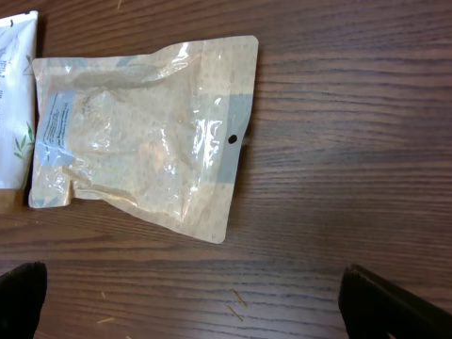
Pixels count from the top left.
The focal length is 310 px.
Input: How far is it from the fingertips to the packet @ 143,121 (cm)? Leave out the unit.
Output: 20
